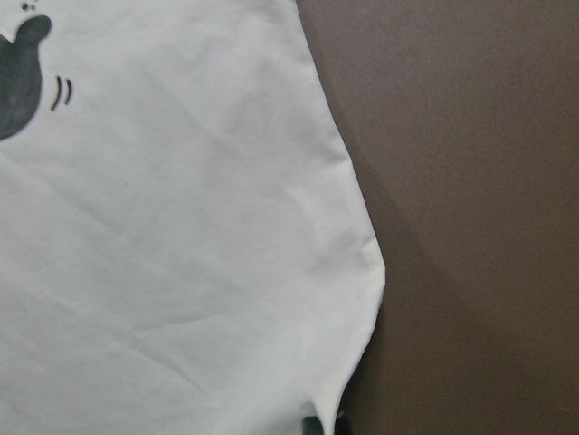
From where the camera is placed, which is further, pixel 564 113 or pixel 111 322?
pixel 111 322

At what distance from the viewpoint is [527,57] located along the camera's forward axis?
216 mm

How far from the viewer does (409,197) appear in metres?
0.222

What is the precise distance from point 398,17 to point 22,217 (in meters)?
0.250

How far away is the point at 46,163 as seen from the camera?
25.5 cm

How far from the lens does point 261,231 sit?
0.232 metres

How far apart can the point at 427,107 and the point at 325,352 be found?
14.1cm

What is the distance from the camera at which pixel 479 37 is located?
0.221 metres

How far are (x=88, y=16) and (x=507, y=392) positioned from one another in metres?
0.319

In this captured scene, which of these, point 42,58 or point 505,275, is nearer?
point 505,275

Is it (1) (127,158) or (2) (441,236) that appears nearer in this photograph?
(2) (441,236)

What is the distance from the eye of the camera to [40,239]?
0.252 metres

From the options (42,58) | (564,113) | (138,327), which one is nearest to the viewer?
(564,113)

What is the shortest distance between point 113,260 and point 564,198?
24.5 cm

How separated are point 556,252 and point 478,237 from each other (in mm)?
38

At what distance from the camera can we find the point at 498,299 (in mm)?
211

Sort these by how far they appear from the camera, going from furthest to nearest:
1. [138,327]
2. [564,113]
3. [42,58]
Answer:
[42,58] > [138,327] > [564,113]

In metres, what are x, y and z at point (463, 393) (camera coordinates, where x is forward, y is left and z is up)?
(0.212, -0.088, -0.090)

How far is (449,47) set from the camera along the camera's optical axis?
22.3 cm

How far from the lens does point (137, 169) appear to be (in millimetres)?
246

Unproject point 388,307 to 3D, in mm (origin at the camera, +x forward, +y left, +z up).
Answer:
(220, -51, -48)

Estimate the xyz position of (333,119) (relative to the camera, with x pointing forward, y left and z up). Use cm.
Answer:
(23.2, -2.4, 5.4)

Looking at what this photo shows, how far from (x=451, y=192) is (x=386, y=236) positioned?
40 mm
